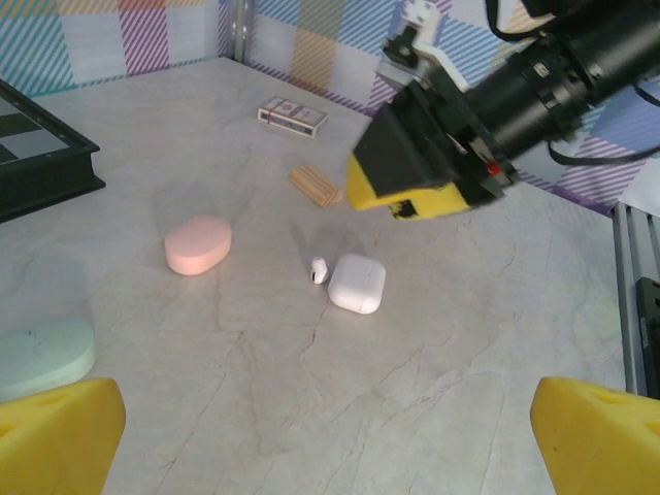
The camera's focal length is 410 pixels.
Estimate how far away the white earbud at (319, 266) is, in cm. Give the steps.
Actual size: about 2.3 cm
Edges: (319, 257), (319, 284)
Size in the image = 284 - 257 = 27 px
Distance from the camera = focal length * actual size / size in the image = 410 * 2.3 / 27 = 34.9 cm
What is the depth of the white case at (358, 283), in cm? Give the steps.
Actual size: about 4.2 cm
Edges: (333, 275), (381, 291)
Size in the image = sqrt((381 - 333)^2 + (291 - 275)^2) = 51 px
Distance from the camera = focal length * actual size / size in the image = 410 * 4.2 / 51 = 33.8 cm
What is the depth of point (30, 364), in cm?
22.3
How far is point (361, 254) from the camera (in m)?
0.396
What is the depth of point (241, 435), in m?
0.242
